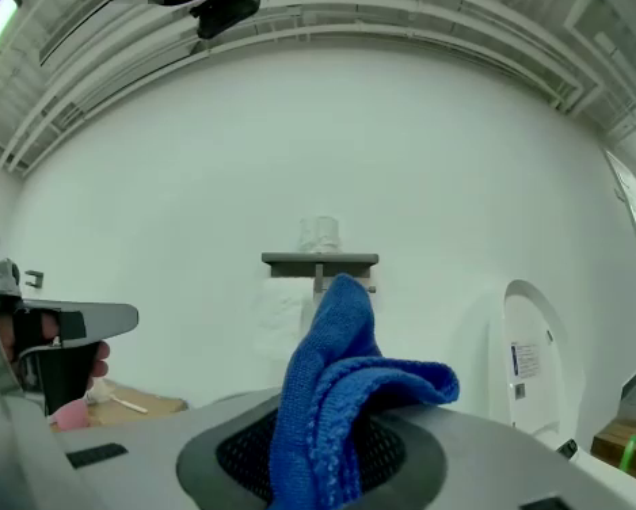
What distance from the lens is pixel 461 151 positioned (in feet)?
2.46

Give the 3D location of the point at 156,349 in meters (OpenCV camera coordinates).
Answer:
(-0.538, 0.295, 0.524)

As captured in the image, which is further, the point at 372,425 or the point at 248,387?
the point at 248,387

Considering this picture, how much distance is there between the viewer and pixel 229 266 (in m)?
0.61

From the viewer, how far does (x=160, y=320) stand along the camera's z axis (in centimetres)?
55.6

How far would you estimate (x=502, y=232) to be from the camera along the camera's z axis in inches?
24.52

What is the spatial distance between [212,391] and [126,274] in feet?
1.82

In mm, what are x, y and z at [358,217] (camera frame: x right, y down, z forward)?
(129, -120, 648)

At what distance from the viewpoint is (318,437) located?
0.06 metres

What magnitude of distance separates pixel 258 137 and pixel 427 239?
754mm

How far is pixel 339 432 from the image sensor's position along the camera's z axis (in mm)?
58

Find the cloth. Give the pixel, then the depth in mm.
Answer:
(334, 400), 67 mm

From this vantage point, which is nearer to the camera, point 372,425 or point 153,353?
point 372,425

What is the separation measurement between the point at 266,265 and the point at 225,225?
20.7cm

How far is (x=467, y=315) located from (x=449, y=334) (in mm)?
89

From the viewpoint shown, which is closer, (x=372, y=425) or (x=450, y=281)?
(x=372, y=425)

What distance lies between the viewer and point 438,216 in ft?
2.12

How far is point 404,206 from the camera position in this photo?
65.8cm
